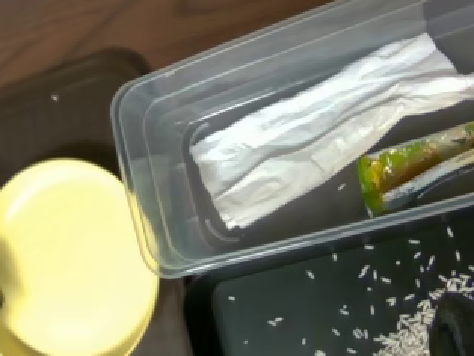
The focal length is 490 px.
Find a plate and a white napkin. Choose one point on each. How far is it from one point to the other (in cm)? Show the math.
Plate: pixel (58, 261), depth ≈ 43.9 cm
White napkin: pixel (266, 159), depth ≈ 37.5 cm
Difference in the image plane ≈ 19.9 cm
Depth difference = 43.9 - 37.5 = 6.4 cm
Total distance = √(difference in the image plane² + depth difference²) = √(19.9² + 6.4²) = 20.9 cm
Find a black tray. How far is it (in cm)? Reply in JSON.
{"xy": [249, 350], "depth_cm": 37.3}
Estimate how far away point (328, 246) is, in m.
0.366
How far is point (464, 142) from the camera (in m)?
0.327
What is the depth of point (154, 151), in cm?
36.3
